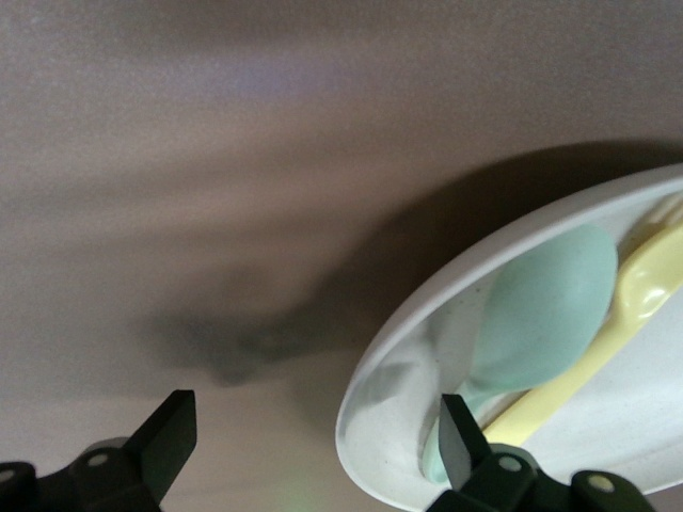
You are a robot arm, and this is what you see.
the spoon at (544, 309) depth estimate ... 11.7 centimeters
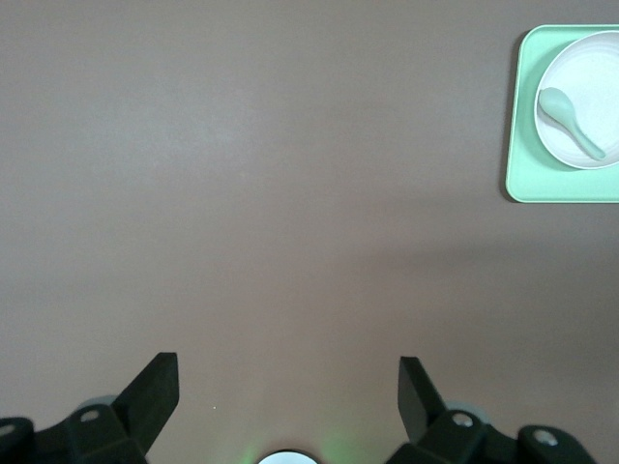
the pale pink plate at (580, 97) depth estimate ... 57.5 centimeters
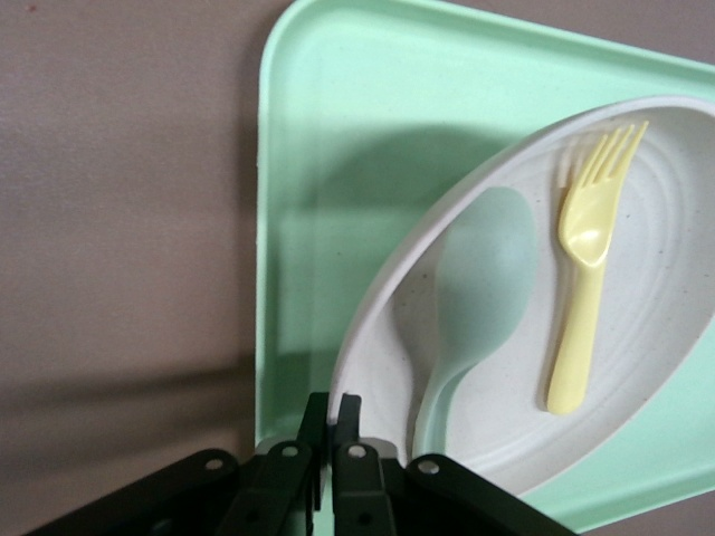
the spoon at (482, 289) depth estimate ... 16.0 centimeters
